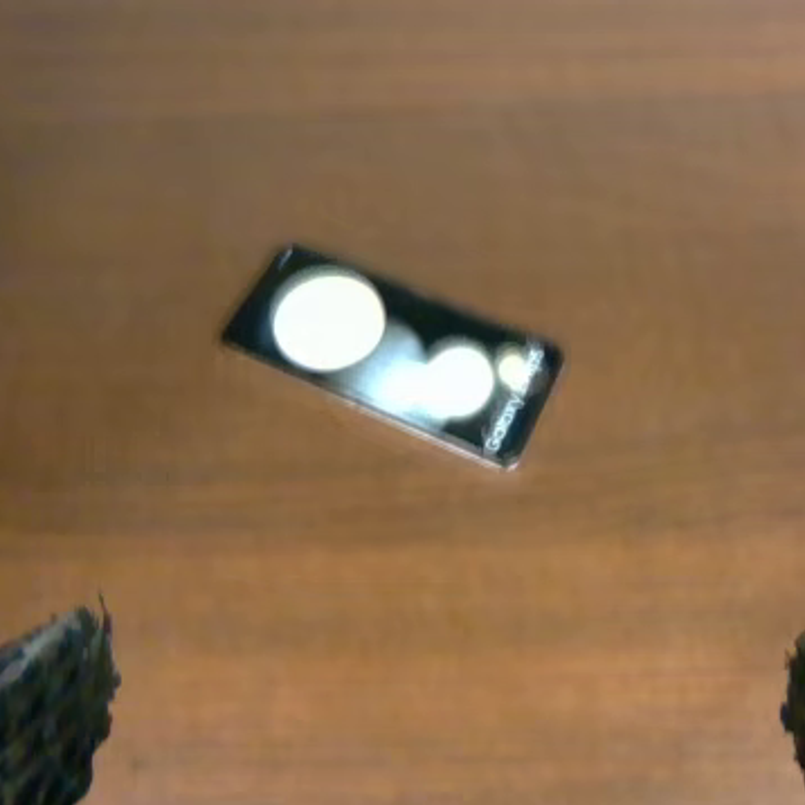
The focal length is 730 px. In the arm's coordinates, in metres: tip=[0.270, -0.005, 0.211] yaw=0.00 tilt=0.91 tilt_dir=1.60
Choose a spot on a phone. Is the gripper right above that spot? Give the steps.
Phone: at (396, 358)
Spot straight below the gripper: (478, 731)
Gap right in the picture: about -0.041 m
Gap up in the picture: about 0.170 m
Picture right, in the arm's axes = (cos(yaw), sin(yaw)) = (cos(0.00), sin(0.00)) = (1.000, 0.000)
Picture up, in the arm's axes = (-sin(yaw), cos(yaw)) = (0.000, 1.000)
Move = gap right * picture right + gap up * picture up = -0.041 * (1.000, 0.000) + 0.170 * (0.000, 1.000) = (-0.041, 0.170) m
New position = tip + move = (0.270, -0.005) + (-0.041, 0.170) = (0.229, 0.165) m
Length of the move = sqrt((-0.041)^2 + 0.170^2) = 0.175 m
Lined up (within 0.02 m)? 0.175 >= 0.02, so no
